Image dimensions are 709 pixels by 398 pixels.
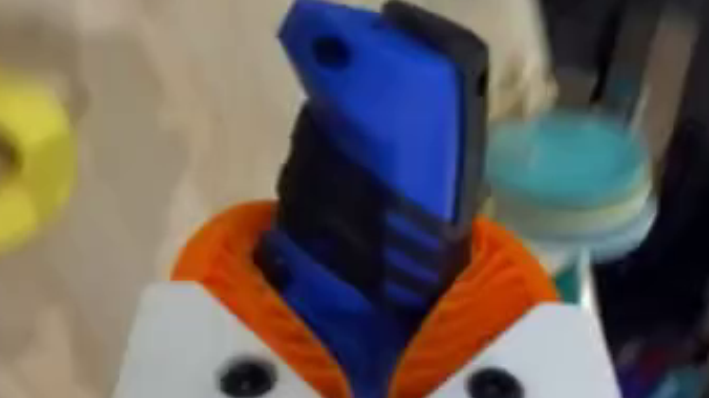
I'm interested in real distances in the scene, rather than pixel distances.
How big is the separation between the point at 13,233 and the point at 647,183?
433 mm

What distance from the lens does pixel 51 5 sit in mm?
388

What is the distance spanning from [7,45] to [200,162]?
0.13 m

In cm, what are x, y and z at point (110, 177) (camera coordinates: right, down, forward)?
(-13.8, -1.3, 43.3)

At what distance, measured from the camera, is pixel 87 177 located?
0.42 m

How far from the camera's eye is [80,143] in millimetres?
417

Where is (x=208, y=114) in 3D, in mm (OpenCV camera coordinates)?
(-88, -52, 462)

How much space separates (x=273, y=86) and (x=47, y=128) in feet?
0.48

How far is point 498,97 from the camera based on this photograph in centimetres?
62.3

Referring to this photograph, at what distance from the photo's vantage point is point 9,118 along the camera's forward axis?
1.230ft

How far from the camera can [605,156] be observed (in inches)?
21.94

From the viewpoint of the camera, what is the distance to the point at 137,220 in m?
0.45

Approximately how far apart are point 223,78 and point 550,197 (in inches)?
9.44

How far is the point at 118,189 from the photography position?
439mm

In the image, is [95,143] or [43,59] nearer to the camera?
[43,59]

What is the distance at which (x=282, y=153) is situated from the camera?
19.81 inches

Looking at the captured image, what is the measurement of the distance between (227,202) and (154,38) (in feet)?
0.38

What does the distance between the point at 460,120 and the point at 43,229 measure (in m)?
0.33

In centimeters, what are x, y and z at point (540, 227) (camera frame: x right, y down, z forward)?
(13.3, 2.0, 55.4)
